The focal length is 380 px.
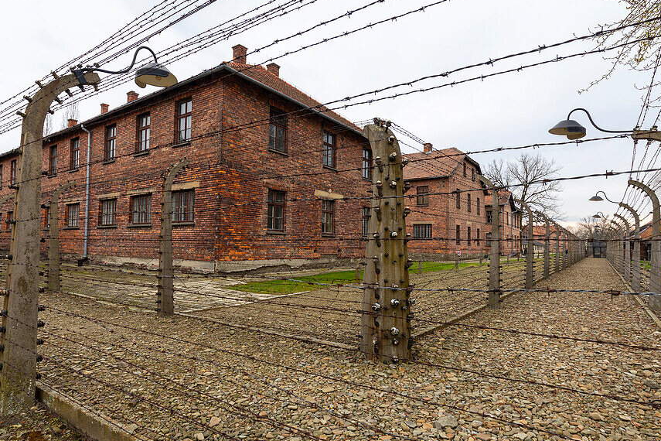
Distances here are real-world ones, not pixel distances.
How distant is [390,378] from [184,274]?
34.1 ft

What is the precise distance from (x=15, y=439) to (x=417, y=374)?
3.85 meters

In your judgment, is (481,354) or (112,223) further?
(112,223)

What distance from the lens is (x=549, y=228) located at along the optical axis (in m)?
16.0

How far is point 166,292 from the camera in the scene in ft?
23.6

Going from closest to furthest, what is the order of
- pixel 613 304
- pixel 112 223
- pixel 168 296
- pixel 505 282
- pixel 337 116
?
pixel 168 296
pixel 613 304
pixel 505 282
pixel 112 223
pixel 337 116

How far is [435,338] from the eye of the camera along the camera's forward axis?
19.6 feet

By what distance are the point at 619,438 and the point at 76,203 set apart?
2142 cm

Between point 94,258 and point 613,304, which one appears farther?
point 94,258

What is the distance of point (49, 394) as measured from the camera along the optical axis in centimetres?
361

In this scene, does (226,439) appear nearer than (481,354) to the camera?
Yes

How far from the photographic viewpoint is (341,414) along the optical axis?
3.36 m

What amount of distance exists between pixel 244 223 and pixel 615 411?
11.4 meters

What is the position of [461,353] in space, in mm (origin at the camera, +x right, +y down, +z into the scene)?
(1829, 1855, 5221)

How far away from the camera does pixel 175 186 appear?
13.7 m

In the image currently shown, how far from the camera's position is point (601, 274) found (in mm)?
21148

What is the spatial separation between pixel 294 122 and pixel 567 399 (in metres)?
13.8

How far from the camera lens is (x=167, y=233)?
7.16m

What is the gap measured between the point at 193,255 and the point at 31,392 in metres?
9.50

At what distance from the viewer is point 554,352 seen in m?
5.46

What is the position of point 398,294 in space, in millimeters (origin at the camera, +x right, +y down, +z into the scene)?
(794, 861, 4387)

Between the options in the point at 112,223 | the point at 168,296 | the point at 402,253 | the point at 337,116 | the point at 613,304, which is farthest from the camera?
the point at 337,116

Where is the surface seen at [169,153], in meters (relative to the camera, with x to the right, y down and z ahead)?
(-6.13, -2.55, 14.32)
